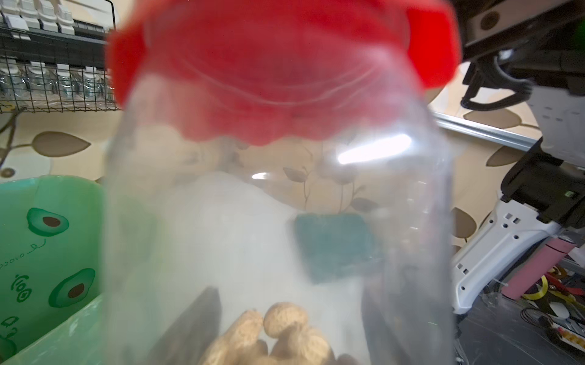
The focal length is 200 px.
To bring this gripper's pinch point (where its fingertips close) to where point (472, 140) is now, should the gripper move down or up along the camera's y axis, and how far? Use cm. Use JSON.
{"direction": "up", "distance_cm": 15.4}

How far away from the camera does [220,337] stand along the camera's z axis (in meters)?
0.18

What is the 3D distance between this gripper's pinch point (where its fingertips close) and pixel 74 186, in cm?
32.8

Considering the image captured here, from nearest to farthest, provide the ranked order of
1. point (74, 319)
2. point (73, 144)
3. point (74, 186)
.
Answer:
point (74, 319), point (74, 186), point (73, 144)

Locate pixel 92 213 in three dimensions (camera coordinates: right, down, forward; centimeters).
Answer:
(-27.5, 4.1, 27.9)

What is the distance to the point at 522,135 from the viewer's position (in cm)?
48.4

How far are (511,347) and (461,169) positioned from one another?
1.348 ft

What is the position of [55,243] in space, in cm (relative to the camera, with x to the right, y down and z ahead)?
(-32.4, 7.9, 27.8)

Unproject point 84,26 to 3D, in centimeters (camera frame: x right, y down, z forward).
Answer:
(-27.2, -19.2, 26.7)

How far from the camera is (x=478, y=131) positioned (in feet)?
1.67

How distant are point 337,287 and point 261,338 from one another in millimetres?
158

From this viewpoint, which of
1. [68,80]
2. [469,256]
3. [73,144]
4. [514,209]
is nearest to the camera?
[68,80]

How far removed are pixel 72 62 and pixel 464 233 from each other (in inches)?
36.96

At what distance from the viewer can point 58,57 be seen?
0.26 m

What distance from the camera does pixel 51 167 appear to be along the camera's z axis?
0.41 metres

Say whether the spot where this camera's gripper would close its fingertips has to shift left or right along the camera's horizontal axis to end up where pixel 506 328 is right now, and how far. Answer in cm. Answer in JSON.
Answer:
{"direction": "right", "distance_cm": 55.1}

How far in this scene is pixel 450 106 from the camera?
20.73 inches

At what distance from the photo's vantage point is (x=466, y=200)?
0.59 m

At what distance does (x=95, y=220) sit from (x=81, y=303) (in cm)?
14.3

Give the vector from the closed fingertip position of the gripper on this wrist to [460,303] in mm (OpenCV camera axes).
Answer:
(286, 142, 249)

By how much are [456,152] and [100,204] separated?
0.77 m

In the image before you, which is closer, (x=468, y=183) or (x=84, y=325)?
(x=84, y=325)

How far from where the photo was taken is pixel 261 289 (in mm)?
204

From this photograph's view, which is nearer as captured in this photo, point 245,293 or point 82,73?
point 245,293

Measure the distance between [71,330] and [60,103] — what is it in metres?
0.30

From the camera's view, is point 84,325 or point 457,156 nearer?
point 84,325

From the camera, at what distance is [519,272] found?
22.78 inches
